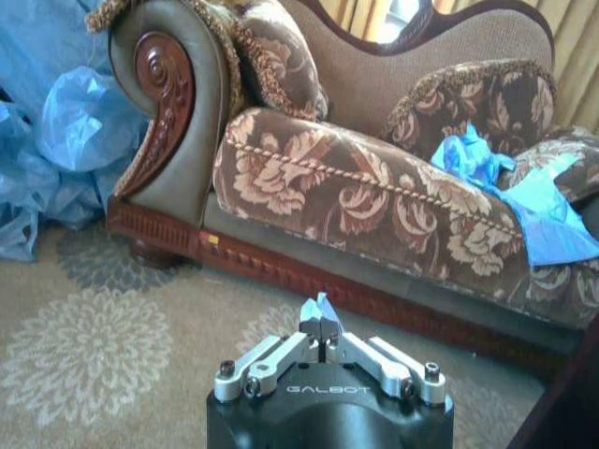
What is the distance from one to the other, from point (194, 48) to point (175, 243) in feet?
1.38

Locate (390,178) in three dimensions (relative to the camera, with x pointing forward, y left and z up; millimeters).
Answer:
(846, -239, 103)

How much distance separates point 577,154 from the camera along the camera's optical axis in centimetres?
116.2

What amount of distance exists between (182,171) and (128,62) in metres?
0.24

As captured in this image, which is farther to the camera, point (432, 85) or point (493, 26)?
point (493, 26)

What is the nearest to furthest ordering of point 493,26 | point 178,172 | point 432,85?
point 178,172 < point 432,85 < point 493,26

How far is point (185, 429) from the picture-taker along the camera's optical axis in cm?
65.6

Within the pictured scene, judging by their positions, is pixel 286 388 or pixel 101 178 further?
pixel 101 178

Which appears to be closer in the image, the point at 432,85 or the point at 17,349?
the point at 17,349

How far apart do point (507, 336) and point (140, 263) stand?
1.26 metres

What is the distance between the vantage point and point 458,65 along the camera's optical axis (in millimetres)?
1459

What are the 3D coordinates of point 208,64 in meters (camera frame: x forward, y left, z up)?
(0.788, 0.250, 0.319)

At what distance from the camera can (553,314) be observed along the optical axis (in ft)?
3.10

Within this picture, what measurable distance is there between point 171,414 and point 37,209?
2.010 feet

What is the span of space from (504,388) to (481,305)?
322 millimetres

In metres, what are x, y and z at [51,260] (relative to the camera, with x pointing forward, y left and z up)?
(0.863, 0.723, -0.071)

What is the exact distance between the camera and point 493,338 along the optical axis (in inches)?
41.81

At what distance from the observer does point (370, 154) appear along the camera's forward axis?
86.4cm

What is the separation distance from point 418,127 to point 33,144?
1390mm

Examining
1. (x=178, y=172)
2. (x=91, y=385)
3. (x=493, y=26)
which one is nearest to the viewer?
(x=91, y=385)

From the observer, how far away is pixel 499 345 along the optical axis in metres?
1.07

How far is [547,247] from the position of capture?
90.6 cm

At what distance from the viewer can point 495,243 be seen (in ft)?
2.90
